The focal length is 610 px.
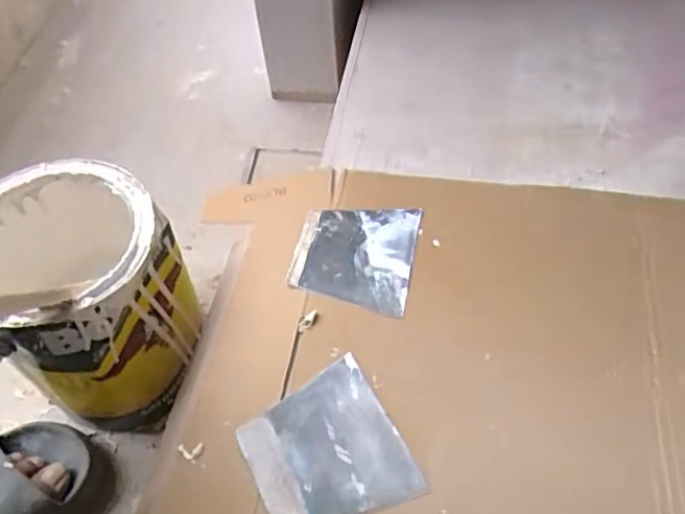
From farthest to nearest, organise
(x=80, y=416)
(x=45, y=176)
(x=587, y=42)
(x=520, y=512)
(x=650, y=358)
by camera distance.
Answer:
(x=587, y=42) > (x=80, y=416) > (x=45, y=176) > (x=650, y=358) > (x=520, y=512)

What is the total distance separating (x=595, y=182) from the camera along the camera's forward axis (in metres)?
0.57

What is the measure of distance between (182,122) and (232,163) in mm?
103

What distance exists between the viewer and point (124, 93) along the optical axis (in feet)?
2.97

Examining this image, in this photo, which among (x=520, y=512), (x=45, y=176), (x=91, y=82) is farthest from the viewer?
(x=91, y=82)

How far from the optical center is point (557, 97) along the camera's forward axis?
25.45 inches

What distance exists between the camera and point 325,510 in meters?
0.40

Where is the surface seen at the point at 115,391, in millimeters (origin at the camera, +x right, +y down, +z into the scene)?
(-202, 119, 548)

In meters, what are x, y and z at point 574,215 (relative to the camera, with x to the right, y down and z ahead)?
(0.203, -0.036, 0.529)

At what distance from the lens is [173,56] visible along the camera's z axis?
999mm

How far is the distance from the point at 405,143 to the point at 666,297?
0.27 m

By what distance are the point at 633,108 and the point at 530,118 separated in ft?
0.32

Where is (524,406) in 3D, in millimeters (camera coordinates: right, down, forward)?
(131, 108, 438)

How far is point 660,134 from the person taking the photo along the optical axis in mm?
588

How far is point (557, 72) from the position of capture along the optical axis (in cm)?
67.3

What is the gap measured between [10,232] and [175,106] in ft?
1.32

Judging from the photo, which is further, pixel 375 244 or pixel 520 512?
pixel 375 244

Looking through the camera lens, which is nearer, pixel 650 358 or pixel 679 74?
pixel 650 358

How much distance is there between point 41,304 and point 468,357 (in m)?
0.31

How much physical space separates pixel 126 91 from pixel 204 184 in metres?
0.22

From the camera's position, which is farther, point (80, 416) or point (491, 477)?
point (80, 416)

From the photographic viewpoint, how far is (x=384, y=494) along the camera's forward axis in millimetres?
407

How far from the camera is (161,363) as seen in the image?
56.0 cm
